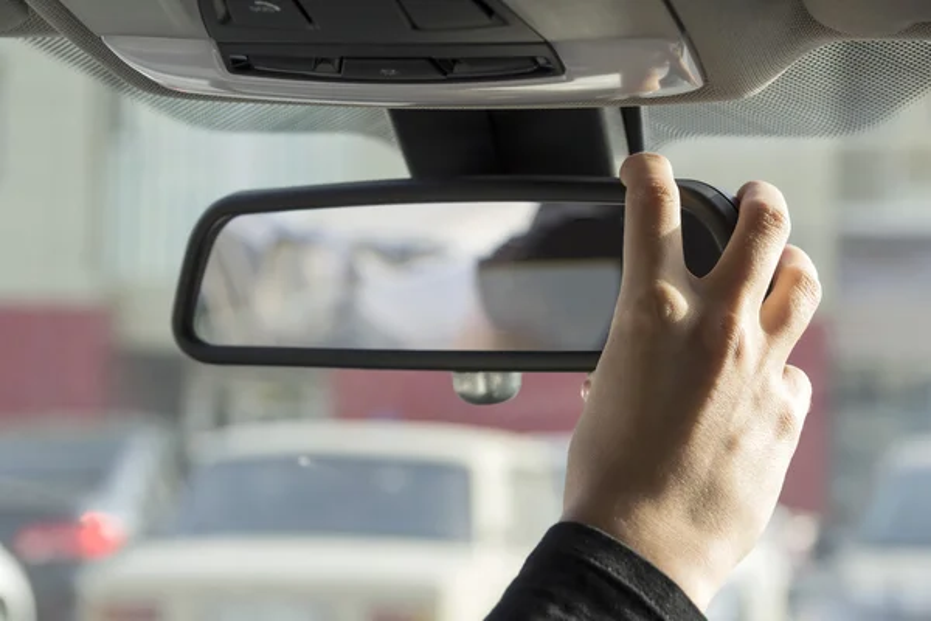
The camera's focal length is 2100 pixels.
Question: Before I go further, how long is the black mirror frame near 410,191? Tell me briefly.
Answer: Approximately 23.5 centimeters.

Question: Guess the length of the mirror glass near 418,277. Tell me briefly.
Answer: close to 21.9 centimeters

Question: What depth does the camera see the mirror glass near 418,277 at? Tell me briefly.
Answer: Around 91.7 centimeters.

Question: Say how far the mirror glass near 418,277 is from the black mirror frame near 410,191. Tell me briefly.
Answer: 5.9 centimeters or so.

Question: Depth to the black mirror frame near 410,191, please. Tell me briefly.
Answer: About 86.9 centimeters.

